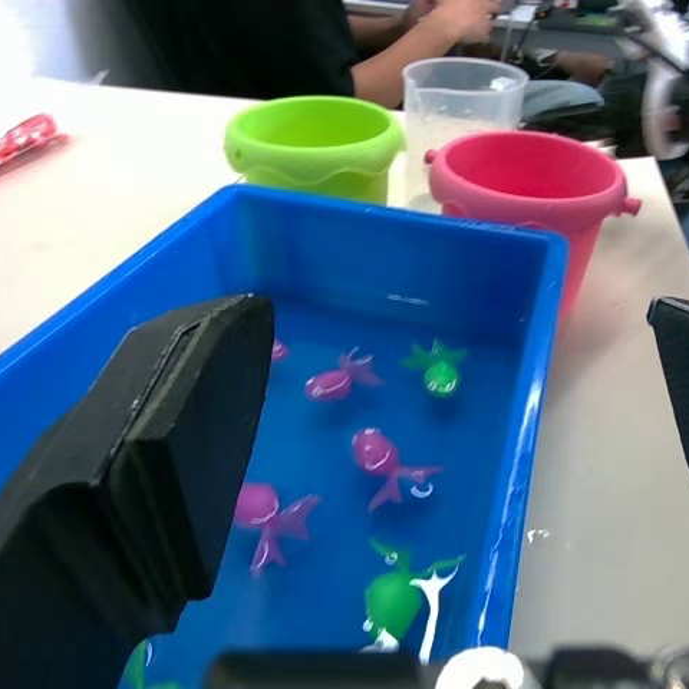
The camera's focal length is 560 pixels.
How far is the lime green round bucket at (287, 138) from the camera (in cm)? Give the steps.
True size ~ 10.6 cm
Edge pixels: (226, 128), (393, 156)
Size in pixels = sqrt((393 - 226)**2 + (156 - 128)**2) = 169 px
Distance from the camera = focal length * true size / size in pixels = 560 * 10.6 / 169 = 35.1 cm
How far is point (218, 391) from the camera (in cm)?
7.0
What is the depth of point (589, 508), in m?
0.240
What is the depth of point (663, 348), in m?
0.096
